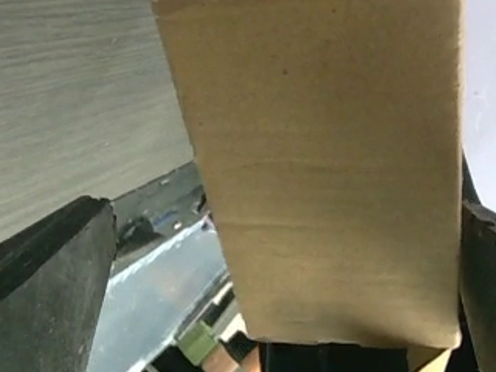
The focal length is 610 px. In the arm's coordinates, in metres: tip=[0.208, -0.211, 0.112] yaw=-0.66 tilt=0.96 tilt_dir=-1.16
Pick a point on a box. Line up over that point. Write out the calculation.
Box: pixel (310, 17)
Going straight down, the gripper lands at: (282, 204)
Offset right in the picture ~ 0.018 m
Offset up in the picture ~ 0.061 m
Picture right, in the arm's axes = (cos(yaw), sin(yaw)) = (cos(-0.66), sin(-0.66)) = (0.790, -0.613)
Picture up, in the arm's axes = (-sin(yaw), cos(yaw)) = (0.613, 0.790)
Move = offset right * picture right + offset up * picture up = 0.018 * (0.790, -0.613) + 0.061 * (0.613, 0.790) = (0.052, 0.037) m
New position = tip + move = (0.208, -0.211) + (0.052, 0.037) = (0.260, -0.174) m
Distance to move = sqrt(0.052**2 + 0.037**2) = 0.064 m
Already lined up (within 0.02 m)? 0.064 >= 0.02, so no
